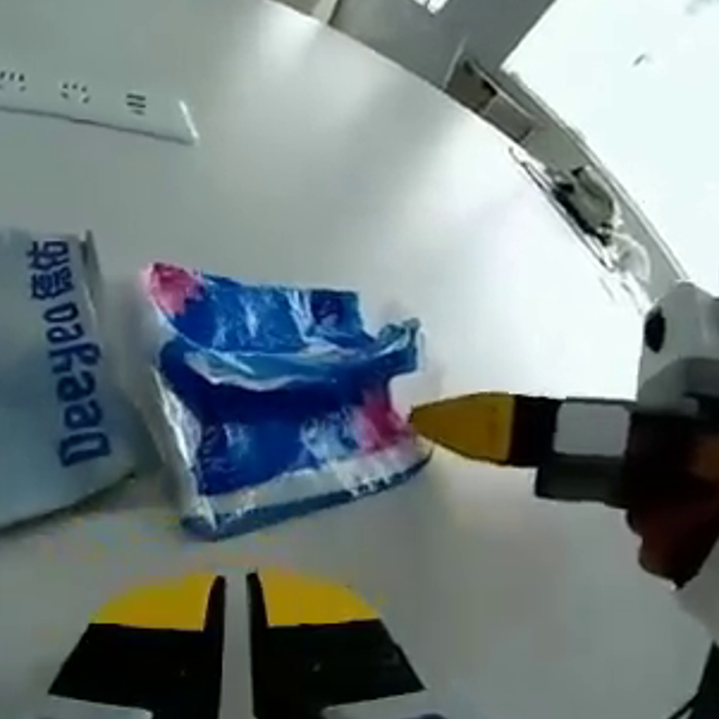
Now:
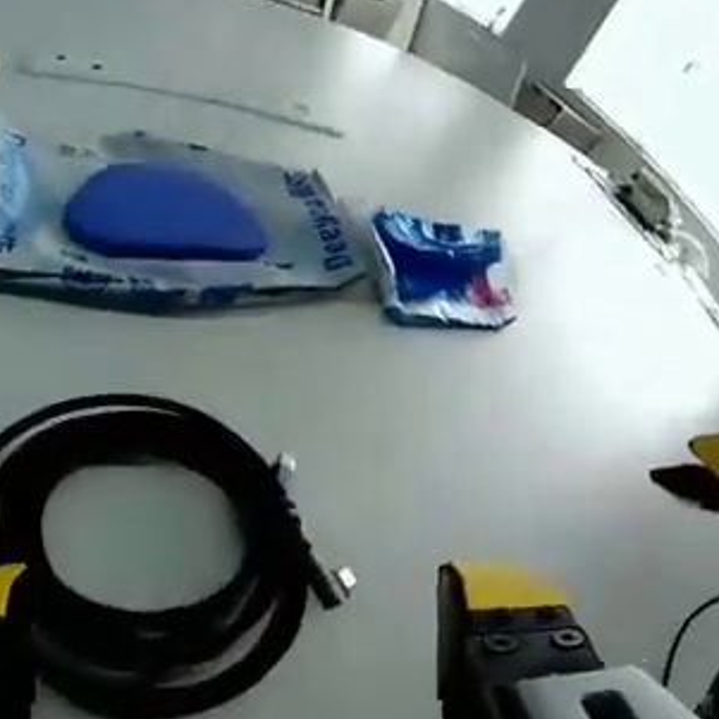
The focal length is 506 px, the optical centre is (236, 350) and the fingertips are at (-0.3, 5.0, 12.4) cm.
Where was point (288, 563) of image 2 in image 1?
out of view
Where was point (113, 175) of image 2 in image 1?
out of view
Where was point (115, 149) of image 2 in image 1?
out of view
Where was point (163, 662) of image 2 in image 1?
out of view
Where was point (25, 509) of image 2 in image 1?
out of view
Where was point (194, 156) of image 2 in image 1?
out of view
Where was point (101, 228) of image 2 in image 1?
out of view
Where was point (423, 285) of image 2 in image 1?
[268, 439]
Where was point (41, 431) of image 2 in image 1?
out of view
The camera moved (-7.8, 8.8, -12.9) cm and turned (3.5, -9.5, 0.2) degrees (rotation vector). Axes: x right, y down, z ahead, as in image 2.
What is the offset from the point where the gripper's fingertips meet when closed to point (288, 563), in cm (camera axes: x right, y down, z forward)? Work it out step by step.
Same point in image 1: out of view, so can't triangulate
Depth ≈ 15.9 cm
Right of the camera ≈ 1.7 cm
Down from the camera ≈ 7.2 cm
Offset = (right, down, depth) − fingertips = (1.7, 7.2, 15.9) − (-0.3, 5.0, 12.4) = (2.0, 2.2, 3.5) cm
If I closed now, would that point be between the fingertips? no
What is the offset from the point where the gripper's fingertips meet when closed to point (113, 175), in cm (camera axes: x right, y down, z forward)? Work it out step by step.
Same point in image 1: out of view, so can't triangulate
Depth ≈ 25.8 cm
Right of the camera ≈ -6.7 cm
Down from the camera ≈ -9.5 cm
Offset = (right, down, depth) − fingertips = (-6.7, -9.5, 25.8) − (-0.3, 5.0, 12.4) = (-6.4, -14.5, 13.4) cm
If I closed now, would that point be between the fingertips? no
